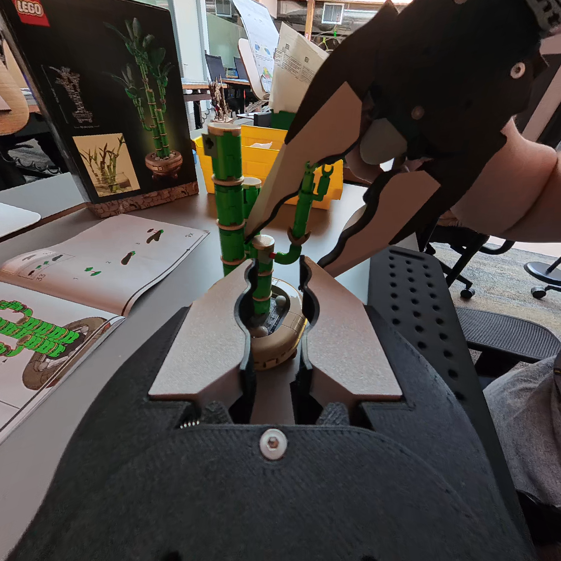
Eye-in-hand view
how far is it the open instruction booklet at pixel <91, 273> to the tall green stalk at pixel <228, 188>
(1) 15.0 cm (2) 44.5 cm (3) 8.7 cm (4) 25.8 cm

4

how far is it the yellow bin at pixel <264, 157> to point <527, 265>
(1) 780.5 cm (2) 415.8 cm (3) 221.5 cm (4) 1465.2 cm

3

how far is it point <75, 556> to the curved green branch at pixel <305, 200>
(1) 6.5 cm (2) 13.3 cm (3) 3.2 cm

2

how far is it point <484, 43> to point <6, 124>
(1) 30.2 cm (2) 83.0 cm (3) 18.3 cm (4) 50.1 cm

4

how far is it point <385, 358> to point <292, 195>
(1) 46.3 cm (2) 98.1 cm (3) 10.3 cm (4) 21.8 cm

3

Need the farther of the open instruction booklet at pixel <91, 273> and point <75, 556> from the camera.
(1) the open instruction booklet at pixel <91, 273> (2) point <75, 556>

1

